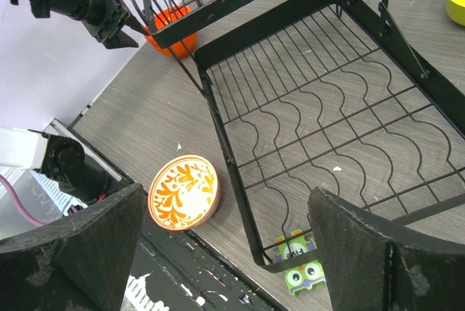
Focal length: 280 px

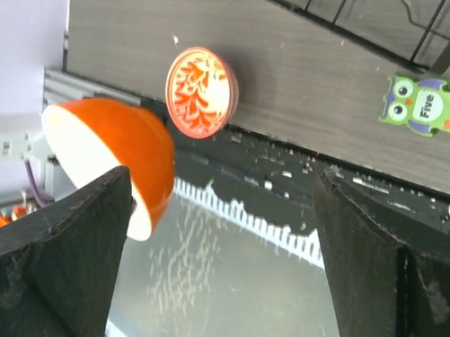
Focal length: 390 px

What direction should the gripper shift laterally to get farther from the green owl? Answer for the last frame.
left

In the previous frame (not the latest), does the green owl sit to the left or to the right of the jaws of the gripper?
right

